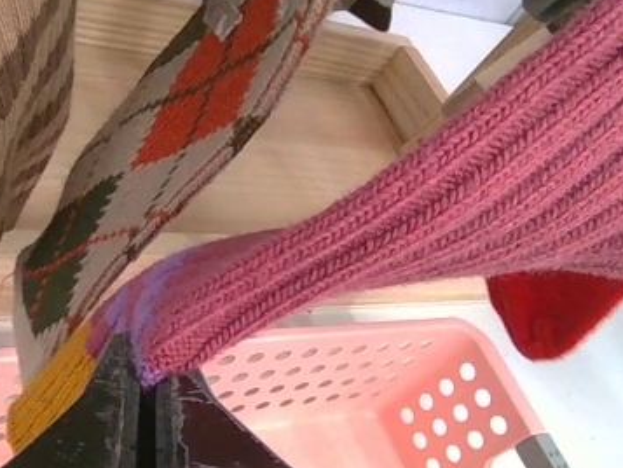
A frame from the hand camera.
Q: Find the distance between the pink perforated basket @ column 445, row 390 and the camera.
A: 406 mm
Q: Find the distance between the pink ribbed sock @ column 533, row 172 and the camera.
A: 110 mm
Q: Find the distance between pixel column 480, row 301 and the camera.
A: 551 mm
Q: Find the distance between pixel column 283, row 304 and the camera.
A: 111 mm
